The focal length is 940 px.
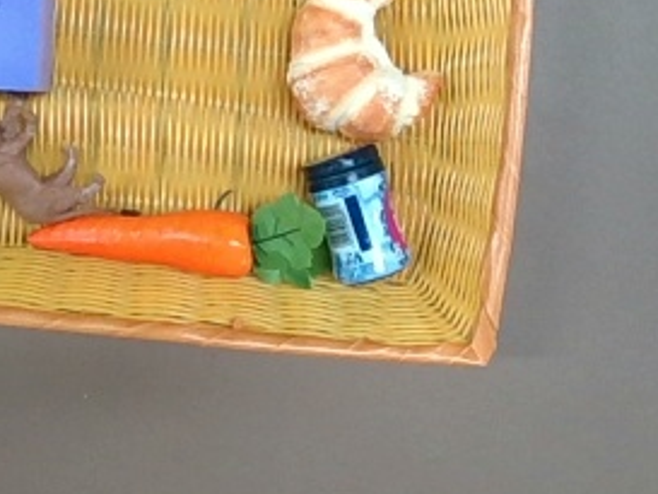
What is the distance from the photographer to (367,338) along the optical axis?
0.57m

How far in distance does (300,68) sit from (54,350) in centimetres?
24.3

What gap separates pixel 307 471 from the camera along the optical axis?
63.0 cm

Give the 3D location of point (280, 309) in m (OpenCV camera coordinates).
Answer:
(-0.031, 0.038, 0.573)

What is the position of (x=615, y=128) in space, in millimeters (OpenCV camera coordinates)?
(181, -76, 618)

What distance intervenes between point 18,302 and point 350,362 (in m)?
0.22

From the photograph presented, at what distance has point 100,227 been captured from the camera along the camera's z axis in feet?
1.88

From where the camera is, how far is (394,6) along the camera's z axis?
589 mm

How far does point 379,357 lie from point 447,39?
7.87 inches

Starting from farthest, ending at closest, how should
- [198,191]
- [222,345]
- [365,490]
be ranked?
[365,490] > [198,191] > [222,345]

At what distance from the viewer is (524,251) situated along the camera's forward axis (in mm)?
623

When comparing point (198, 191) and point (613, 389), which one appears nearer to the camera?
point (198, 191)

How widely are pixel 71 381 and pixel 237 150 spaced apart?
0.19 meters

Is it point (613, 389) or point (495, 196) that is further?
point (613, 389)

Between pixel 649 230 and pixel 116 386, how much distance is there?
0.36 meters

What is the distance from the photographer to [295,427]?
0.62 metres

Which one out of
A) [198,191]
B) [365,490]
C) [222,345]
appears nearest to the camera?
[222,345]

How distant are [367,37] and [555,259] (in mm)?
193

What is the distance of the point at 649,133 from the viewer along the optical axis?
2.037 ft

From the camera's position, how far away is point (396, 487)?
0.64 metres

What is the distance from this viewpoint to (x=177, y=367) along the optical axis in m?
0.61

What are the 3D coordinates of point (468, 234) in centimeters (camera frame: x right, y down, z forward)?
(8.3, -0.7, 58.0)

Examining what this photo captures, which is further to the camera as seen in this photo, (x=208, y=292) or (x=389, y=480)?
(x=389, y=480)
